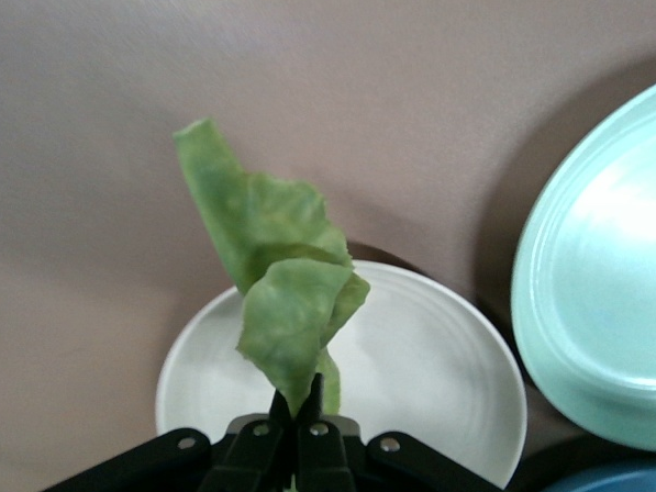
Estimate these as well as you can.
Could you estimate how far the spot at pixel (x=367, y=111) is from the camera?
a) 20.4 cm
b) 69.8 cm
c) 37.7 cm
a
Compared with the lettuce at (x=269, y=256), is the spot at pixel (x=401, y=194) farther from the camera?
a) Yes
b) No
a
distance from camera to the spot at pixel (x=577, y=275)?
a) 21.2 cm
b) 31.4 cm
a
